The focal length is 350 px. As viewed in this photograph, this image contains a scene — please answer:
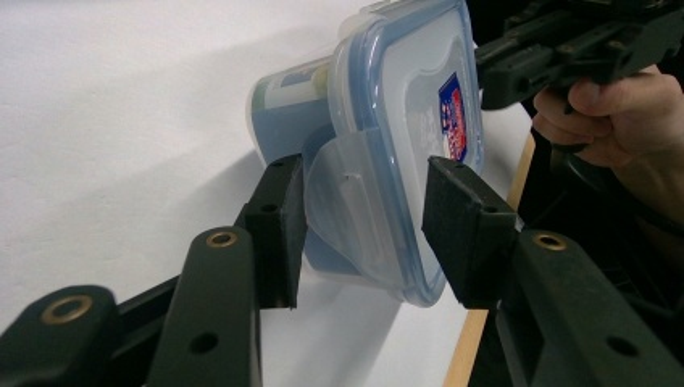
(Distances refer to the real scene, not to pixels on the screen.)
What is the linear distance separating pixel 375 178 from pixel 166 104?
0.309ft

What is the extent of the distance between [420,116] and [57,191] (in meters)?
0.115

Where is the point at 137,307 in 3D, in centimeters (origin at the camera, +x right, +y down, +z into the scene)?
(-3.8, 2.1, 6.5)

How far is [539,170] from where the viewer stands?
417 millimetres

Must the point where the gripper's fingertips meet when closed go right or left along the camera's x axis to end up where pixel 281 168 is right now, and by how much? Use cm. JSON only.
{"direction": "left", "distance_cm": 2.7}

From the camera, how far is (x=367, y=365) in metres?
0.140

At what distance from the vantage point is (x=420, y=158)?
120mm

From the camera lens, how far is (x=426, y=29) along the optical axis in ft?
0.407

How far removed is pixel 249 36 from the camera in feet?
0.604

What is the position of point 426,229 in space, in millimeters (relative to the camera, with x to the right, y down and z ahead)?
(25, 11, 105)

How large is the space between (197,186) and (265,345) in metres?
0.062

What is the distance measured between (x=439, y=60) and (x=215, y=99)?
0.096m

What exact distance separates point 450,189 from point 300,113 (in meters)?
0.049

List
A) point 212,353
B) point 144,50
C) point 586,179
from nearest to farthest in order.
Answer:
point 212,353 < point 144,50 < point 586,179

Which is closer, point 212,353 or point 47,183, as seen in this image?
point 212,353

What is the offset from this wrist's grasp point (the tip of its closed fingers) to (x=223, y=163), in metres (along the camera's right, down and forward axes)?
(-0.058, -0.014, 0.030)

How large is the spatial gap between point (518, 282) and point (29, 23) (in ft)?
0.553

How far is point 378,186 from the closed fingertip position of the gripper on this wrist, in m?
0.017

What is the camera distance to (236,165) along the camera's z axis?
14.5 cm

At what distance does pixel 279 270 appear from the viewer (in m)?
0.080

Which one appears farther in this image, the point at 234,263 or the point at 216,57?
the point at 216,57

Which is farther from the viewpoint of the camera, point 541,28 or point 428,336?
point 541,28

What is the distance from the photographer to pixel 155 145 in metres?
0.127

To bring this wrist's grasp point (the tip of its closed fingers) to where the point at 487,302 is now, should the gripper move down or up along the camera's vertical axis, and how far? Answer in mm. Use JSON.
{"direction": "down", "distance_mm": 23}

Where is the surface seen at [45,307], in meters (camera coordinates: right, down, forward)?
(-0.046, 0.018, 0.054)

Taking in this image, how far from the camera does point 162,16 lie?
6.10 inches

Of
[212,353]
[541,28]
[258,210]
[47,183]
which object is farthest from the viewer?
[541,28]
